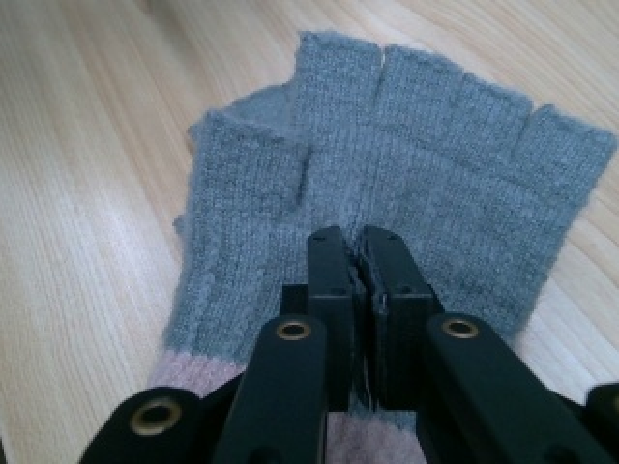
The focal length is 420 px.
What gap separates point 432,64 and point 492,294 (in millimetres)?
62

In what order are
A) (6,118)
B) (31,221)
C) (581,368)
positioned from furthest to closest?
(6,118)
(31,221)
(581,368)

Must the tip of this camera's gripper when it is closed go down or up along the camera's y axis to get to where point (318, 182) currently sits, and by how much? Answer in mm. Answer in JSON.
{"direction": "up", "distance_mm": 20}

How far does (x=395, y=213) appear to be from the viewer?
0.109 meters

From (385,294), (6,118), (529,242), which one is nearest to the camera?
(385,294)

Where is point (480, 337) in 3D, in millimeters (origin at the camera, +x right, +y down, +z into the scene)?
(27, 16, 65)

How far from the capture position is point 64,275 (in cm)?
17.7

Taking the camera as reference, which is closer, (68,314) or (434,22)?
(68,314)

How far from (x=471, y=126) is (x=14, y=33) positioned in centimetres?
25.0

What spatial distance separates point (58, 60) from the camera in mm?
222

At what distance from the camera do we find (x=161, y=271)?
0.176 metres

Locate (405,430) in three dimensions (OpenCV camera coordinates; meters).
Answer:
(0.030, 0.063, 0.132)

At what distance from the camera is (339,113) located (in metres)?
0.114

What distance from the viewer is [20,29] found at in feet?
0.760

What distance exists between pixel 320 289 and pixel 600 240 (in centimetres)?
15.6

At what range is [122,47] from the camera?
0.224m

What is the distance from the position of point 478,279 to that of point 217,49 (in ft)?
0.600

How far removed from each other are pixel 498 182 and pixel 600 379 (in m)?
0.103

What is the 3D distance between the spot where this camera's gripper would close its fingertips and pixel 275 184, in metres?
0.028

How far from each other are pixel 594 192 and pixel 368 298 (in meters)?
0.155

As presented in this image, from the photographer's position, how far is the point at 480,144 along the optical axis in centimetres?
10.8

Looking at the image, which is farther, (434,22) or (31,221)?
(434,22)

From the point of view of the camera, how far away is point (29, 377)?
16.2cm

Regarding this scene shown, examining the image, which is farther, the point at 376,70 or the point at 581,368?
the point at 581,368

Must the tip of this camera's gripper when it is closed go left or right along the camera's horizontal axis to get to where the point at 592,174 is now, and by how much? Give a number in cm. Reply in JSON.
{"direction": "right", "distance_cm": 5.9}

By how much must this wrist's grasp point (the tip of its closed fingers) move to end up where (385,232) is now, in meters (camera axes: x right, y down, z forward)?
(0.007, -0.006, -0.015)

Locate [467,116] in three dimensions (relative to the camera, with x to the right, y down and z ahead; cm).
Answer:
(4.1, -3.0, 10.9)
